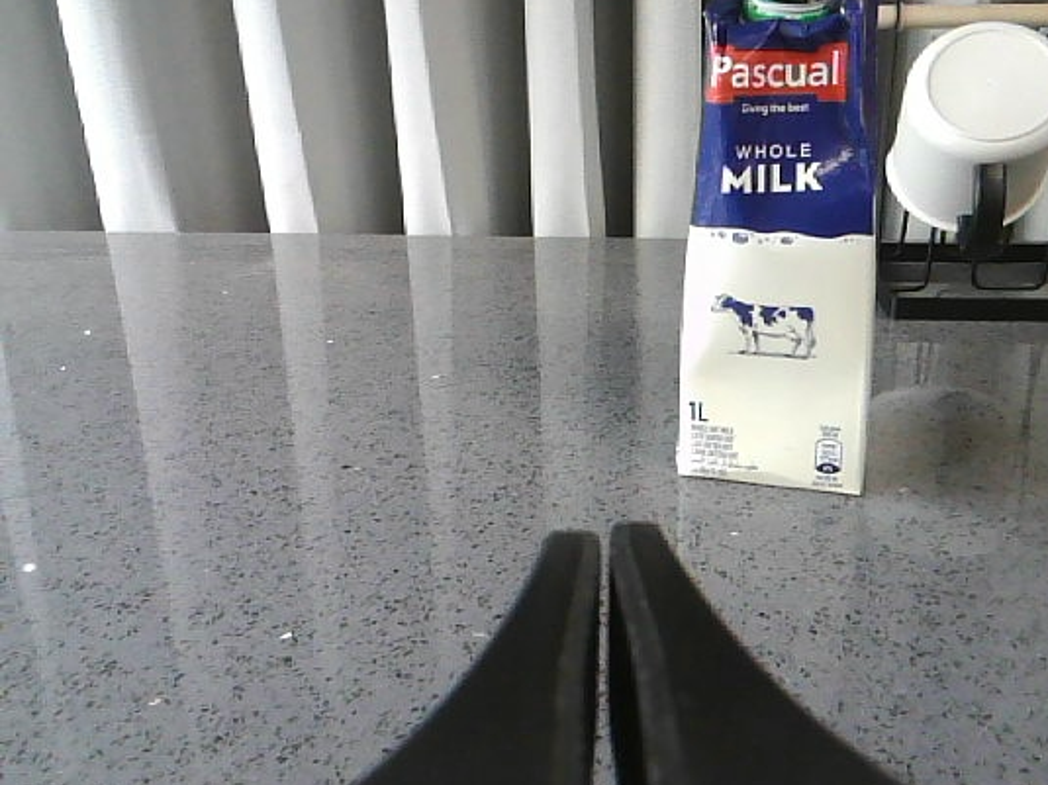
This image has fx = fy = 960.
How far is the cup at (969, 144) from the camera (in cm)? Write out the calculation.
Actual size ≈ 11.7 cm
Edge pixels: (937, 225), (1018, 25)
Size in the image = √((1018 − 937)² + (225 − 25)²) = 216 px
Depth = focal length × actual size ÷ size in the image = 960 × 11.7 ÷ 216 = 52.0 cm
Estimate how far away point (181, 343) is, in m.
0.566
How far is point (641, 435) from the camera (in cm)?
44.0
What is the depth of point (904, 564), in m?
0.341
